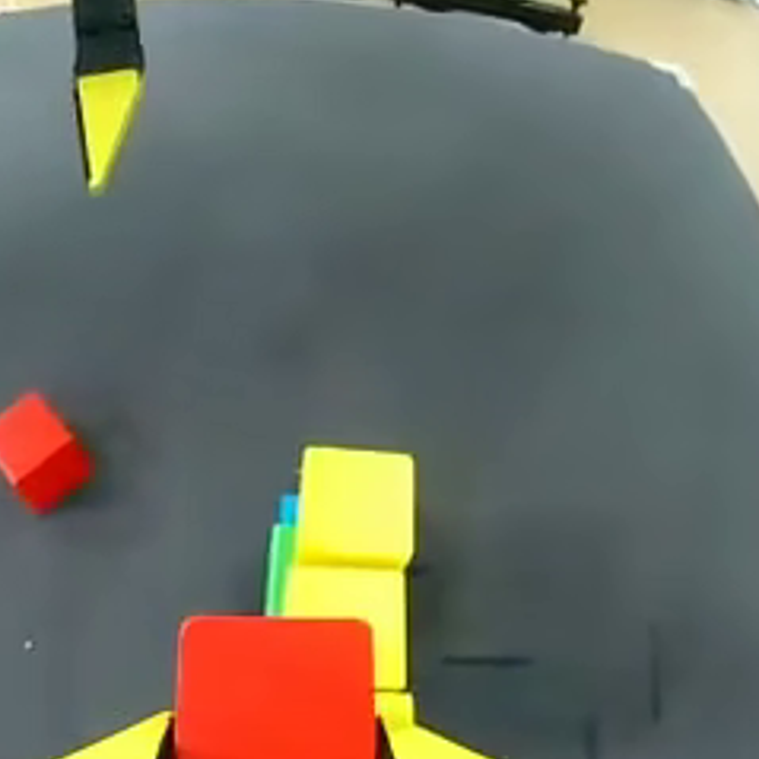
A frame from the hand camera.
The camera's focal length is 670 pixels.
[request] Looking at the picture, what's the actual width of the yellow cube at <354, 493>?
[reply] About 30 mm.
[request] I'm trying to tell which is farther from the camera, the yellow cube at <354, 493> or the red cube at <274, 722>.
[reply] The yellow cube.
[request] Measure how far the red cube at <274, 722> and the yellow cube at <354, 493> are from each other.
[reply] Roughly 92 mm.
